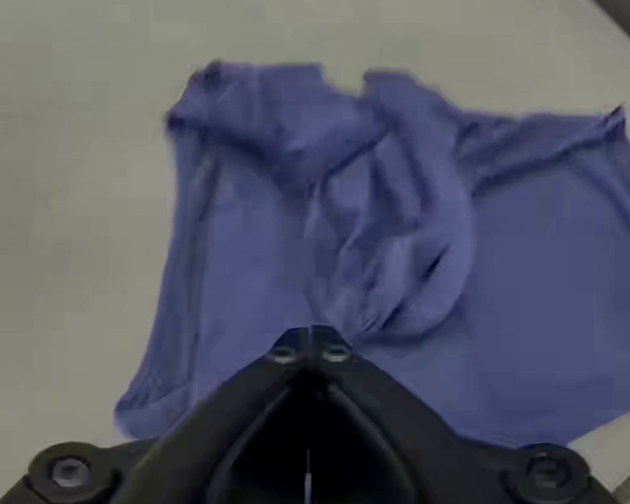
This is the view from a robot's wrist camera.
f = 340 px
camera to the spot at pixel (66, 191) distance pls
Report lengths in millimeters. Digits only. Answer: 200
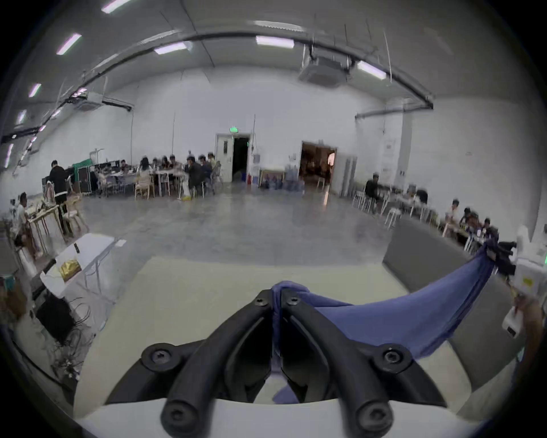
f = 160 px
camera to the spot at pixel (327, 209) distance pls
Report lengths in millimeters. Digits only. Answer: 4573
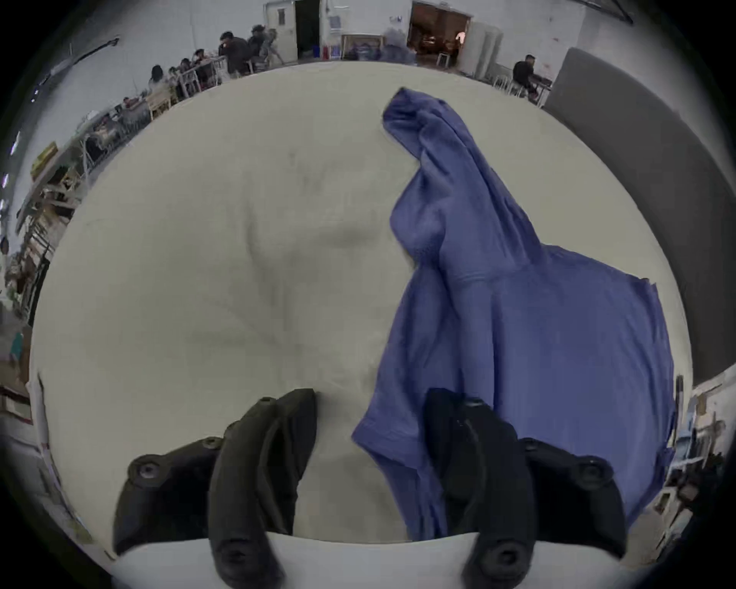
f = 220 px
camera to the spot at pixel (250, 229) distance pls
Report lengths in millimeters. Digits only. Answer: 138
